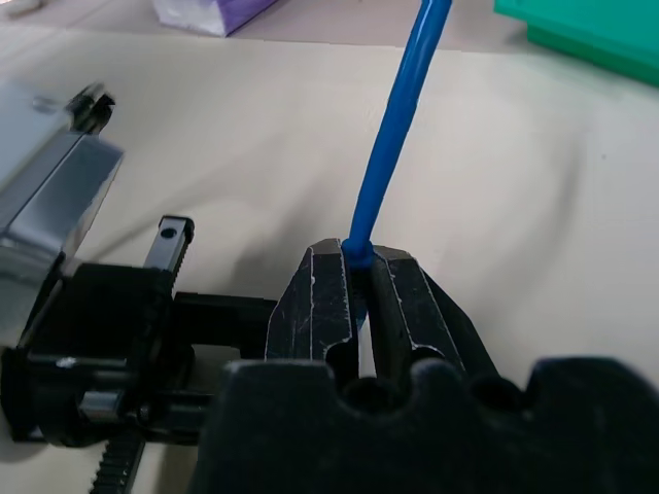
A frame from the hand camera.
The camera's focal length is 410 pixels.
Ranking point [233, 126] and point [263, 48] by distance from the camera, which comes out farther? Point [263, 48].
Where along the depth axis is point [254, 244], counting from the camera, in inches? About 7.9 inches.
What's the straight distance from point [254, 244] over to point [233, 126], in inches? About 4.2 inches.
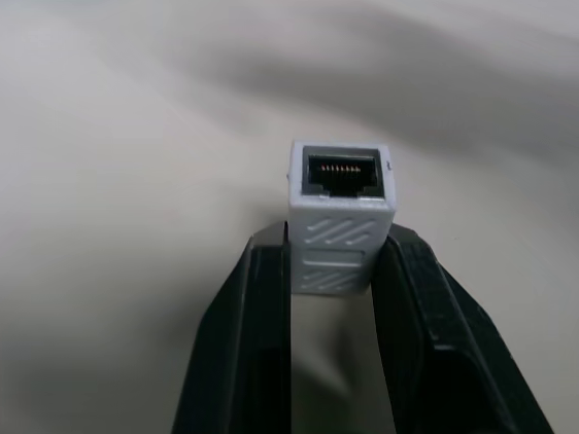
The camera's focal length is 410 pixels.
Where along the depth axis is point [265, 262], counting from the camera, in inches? About 3.0 inches.
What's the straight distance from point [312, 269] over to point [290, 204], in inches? About 0.8 inches.
